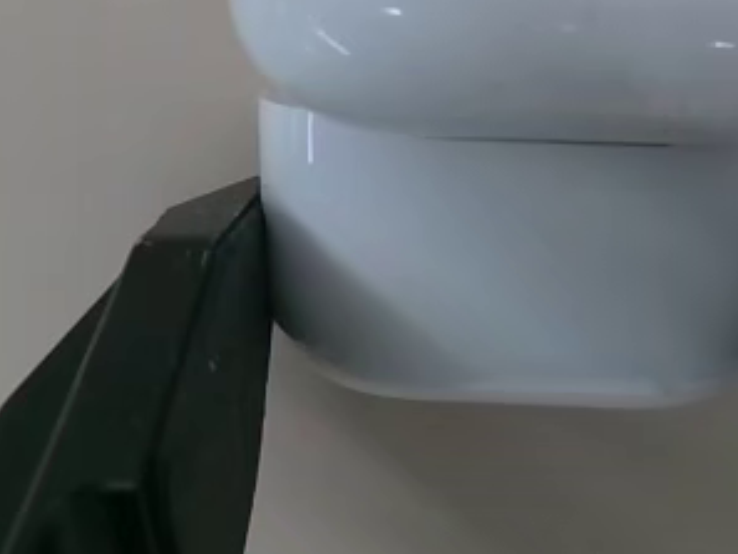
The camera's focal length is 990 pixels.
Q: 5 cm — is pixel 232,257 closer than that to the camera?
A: no
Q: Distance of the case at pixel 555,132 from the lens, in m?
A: 0.075 m, roughly.
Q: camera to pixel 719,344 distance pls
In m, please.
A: It's about 0.085 m away.
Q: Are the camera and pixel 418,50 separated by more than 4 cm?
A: yes
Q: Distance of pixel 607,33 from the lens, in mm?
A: It's about 68 mm away.
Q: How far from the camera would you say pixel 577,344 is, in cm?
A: It's roughly 8.5 cm from the lens.
